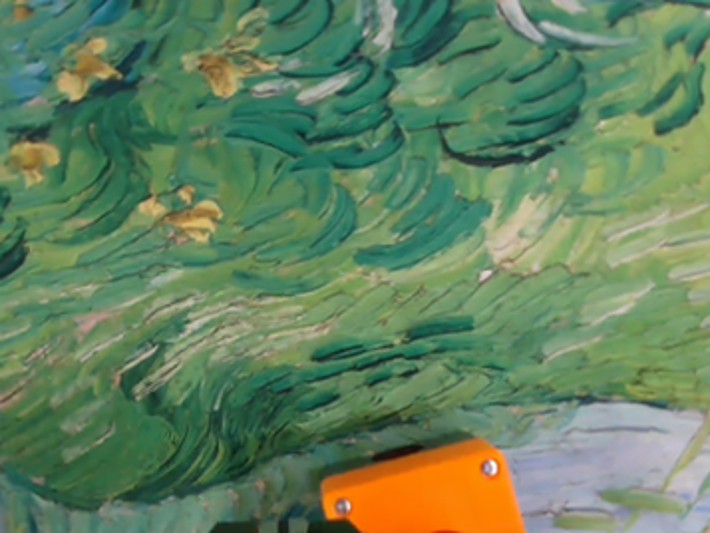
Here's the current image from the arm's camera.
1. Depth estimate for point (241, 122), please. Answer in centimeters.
Roughly 41.3 cm.
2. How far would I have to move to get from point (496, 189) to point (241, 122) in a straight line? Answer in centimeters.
Close to 12.1 cm.
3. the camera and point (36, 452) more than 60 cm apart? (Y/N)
N
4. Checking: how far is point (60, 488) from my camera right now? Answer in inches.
Approximately 15.7 in.
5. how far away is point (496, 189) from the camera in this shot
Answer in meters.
Maybe 0.421 m.
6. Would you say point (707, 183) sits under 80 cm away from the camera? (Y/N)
Y
